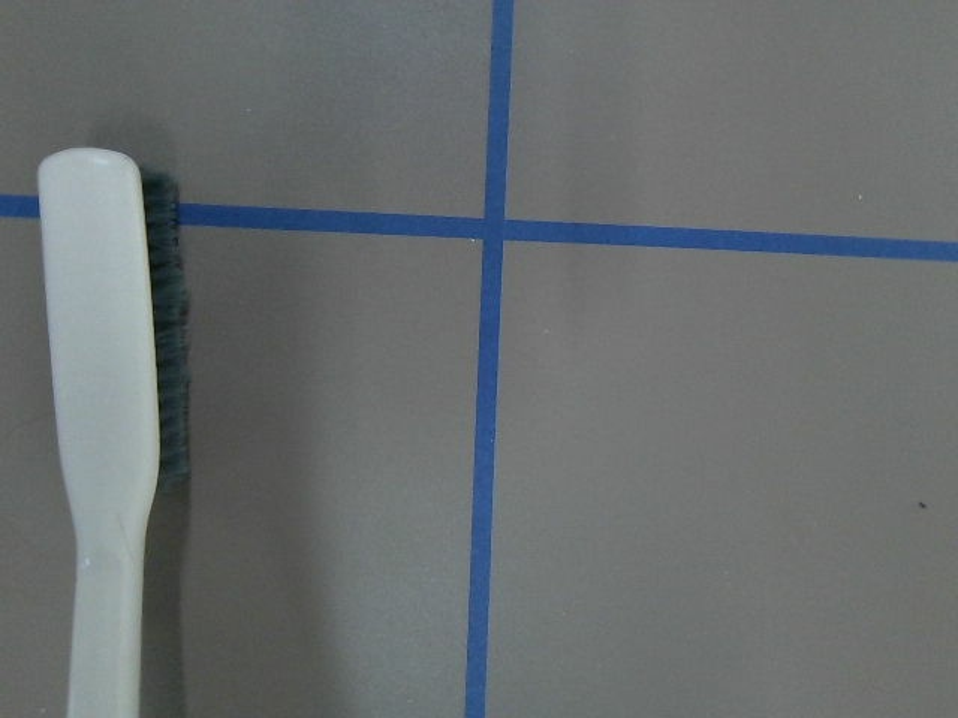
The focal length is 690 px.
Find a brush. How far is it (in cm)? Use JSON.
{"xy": [108, 216], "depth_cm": 27.4}
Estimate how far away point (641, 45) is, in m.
0.336
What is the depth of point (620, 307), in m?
0.342
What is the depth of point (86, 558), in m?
0.274
